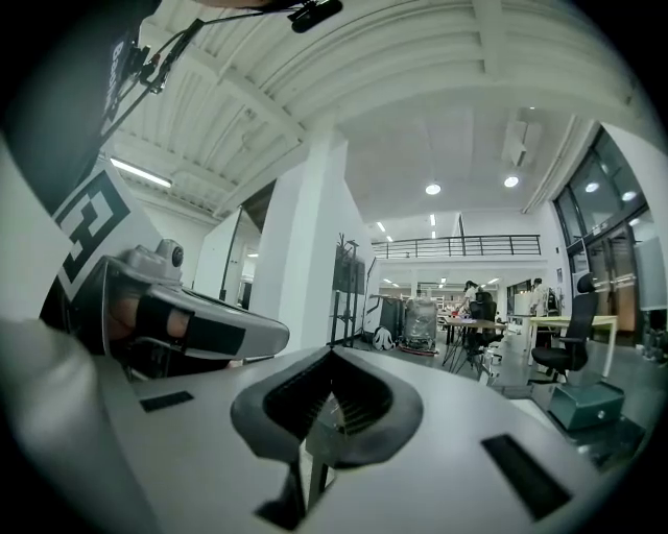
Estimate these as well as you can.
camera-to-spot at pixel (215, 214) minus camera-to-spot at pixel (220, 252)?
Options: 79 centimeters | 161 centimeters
161 centimeters
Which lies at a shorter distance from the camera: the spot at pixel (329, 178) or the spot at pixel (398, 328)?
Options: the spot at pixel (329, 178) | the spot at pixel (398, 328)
the spot at pixel (329, 178)
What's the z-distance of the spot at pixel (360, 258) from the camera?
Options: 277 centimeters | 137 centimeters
277 centimeters
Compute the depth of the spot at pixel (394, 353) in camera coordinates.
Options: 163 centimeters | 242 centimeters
242 centimeters
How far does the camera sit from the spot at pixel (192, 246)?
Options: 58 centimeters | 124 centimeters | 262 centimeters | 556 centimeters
262 centimeters
